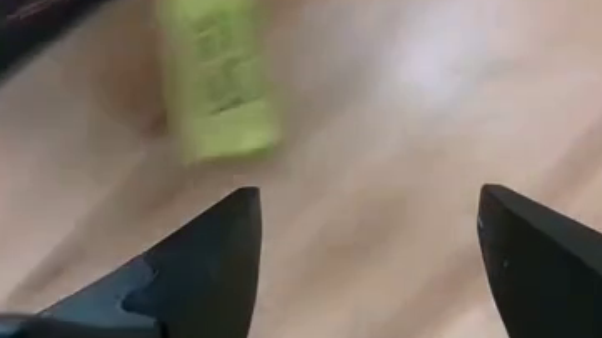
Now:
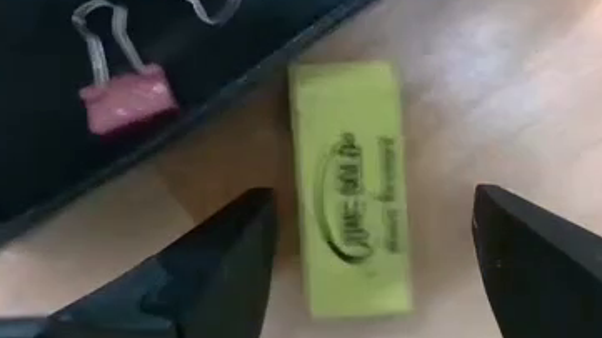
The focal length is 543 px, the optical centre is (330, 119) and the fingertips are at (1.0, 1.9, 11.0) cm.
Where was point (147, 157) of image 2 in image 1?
[48, 49]
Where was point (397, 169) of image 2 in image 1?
[249, 37]
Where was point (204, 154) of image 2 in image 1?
[93, 44]
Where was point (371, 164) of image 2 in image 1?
[227, 36]
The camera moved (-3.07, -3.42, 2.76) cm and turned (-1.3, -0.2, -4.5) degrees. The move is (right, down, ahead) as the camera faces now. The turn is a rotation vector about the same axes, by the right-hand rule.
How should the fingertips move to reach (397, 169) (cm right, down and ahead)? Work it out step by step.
Same point in image 1: (249, 37)
Lens distortion: small
Without the rotation = (249, 37) rotated by (1.3, 0.2, 4.5) degrees = (258, 18)
Parallax in y = 18 - 169 = -151 px
Pixels from centre = 18 - 119 = -101 px
Depth = (focal length · move down - pixels from centre · move ahead) / parallax = (543 · (-3.42) - (-101) · 2.76) / (-151) = (-1857.06 - (-278.76)) / (-151) = -1578.3 / (-151) = 10.5 cm
Right of the camera = (x - centre x) · depth / focal length = (397 - 330) · 10.5 / 543 = 1.3 cm
Down from the camera = (y - centre y) · depth / focal length = (169 - 119) · 10.5 / 543 = 1.0 cm
From the fingertips = (right, down, depth) - fingertips = (1.3, 1.0, 10.5) - (1.0, 1.9, 11.0) = (0.3, -0.9, -0.5) cm
Between the fingers? maybe
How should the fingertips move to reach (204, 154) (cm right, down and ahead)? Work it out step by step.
Same point in image 1: (93, 44)
Lens distortion: small
Without the rotation = (93, 44) rotated by (1.3, 0.2, 4.5) degrees = (101, 13)
Parallax in y = 13 - 154 = -141 px
Pixels from centre = 13 - 119 = -106 px
Depth = (focal length · move down - pixels from centre · move ahead) / parallax = (543 · (-3.42) - (-106) · 2.76) / (-141) = (-1857.06 - (-292.56)) / (-141) = -1564.5 / (-141) = 11.1 cm
Right of the camera = (x - centre x) · depth / focal length = (204 - 330) · 11.1 / 543 = -2.6 cm
Down from the camera = (y - centre y) · depth / focal length = (154 - 119) · 11.1 / 543 = 0.7 cm
From the fingertips = (right, down, depth) - fingertips = (-2.6, 0.7, 11.1) - (1.0, 1.9, 11.0) = (-3.6, -1.2, 0.1) cm
Between the fingers? maybe
